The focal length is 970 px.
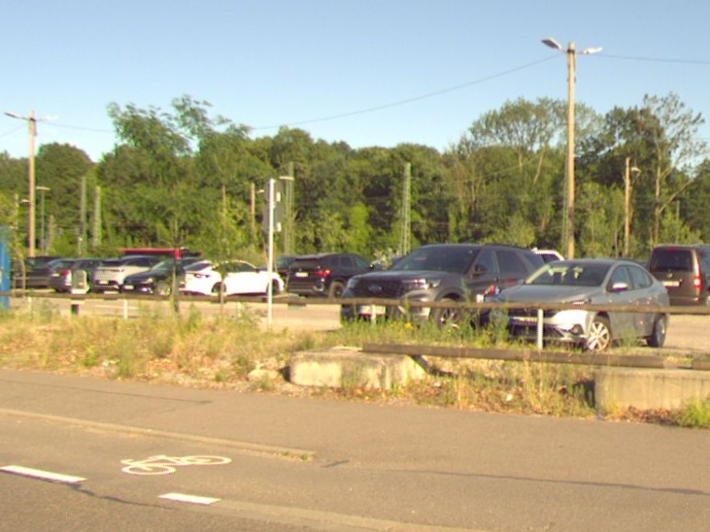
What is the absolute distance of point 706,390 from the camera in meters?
8.82

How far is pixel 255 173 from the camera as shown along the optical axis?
17827 millimetres

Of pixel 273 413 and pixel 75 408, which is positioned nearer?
pixel 273 413

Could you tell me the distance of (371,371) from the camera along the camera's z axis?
11.4 metres

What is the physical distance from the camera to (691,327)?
20.9 m

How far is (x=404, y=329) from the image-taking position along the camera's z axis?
13968 millimetres

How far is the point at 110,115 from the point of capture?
709 inches

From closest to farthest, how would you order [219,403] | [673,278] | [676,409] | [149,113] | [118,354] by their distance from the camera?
[676,409] → [219,403] → [118,354] → [149,113] → [673,278]

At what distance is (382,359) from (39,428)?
3623 millimetres

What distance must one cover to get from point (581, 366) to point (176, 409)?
4586 millimetres

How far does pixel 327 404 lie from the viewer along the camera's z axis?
11.0 meters

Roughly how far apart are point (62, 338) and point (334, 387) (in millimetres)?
6884

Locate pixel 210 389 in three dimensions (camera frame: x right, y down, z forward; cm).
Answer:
(-176, 151, 1264)

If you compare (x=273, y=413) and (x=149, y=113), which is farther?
(x=149, y=113)

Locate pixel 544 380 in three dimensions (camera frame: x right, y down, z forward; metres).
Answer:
(2.18, 1.28, 10.93)

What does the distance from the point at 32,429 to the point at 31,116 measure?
141ft

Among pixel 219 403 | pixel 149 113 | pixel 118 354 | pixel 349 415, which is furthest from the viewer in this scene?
pixel 149 113

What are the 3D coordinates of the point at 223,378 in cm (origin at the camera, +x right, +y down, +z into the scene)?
(-163, 141, 1296)

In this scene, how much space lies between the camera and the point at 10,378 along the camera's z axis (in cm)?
1466

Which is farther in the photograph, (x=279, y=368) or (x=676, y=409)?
(x=279, y=368)

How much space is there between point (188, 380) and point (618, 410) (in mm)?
6219

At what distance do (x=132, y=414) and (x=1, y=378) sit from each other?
15.0ft

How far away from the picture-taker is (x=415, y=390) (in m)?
11.3
